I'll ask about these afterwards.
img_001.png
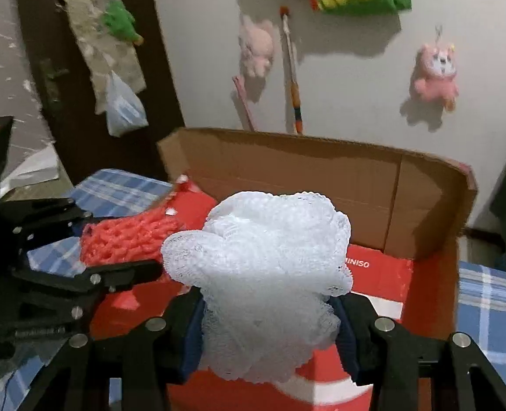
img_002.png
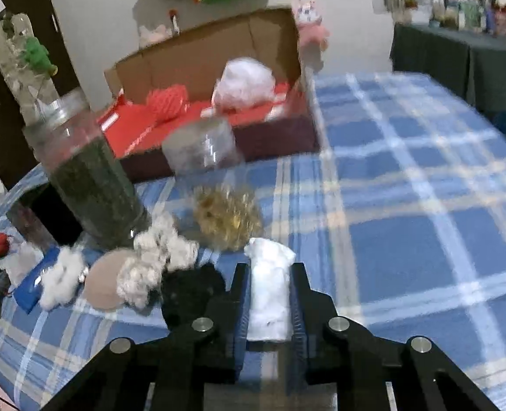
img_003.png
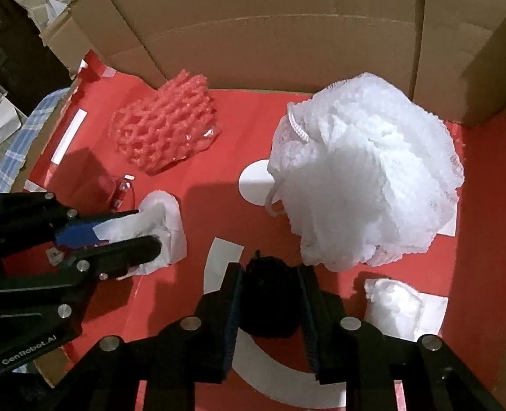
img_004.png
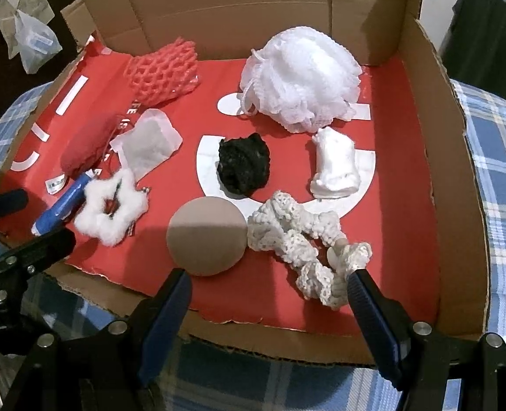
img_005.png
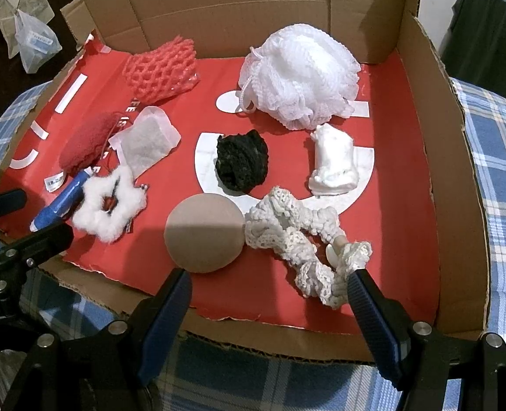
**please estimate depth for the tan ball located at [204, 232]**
Roughly 167 mm

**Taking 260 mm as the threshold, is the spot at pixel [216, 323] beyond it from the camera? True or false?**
False

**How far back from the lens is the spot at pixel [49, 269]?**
Roughly 143 mm

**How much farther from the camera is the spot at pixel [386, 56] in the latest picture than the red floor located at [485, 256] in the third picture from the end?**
118 mm

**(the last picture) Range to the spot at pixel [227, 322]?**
Roughly 130 mm

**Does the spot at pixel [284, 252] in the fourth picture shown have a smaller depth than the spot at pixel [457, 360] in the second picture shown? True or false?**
False

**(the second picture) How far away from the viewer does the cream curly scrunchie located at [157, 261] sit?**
Roughly 160 mm

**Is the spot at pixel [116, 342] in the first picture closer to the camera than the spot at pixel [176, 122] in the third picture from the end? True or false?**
True

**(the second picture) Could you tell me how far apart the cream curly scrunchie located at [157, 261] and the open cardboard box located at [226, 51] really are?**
Roughly 389 mm

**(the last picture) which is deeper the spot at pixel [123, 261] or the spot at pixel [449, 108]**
The spot at pixel [123, 261]

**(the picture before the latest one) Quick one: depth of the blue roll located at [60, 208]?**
Roughly 187 mm

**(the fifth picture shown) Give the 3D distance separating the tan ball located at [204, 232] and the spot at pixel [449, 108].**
Roughly 161 mm

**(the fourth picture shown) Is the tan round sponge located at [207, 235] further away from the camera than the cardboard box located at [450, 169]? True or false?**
True

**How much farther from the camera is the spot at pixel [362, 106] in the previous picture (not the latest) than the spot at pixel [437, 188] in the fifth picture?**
87 mm

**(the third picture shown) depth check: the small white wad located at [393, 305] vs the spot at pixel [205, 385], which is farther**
The spot at pixel [205, 385]

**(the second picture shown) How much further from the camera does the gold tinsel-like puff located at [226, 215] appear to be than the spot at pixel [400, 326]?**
Roughly 57 mm

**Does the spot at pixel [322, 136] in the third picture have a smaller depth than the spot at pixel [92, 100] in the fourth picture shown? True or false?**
True

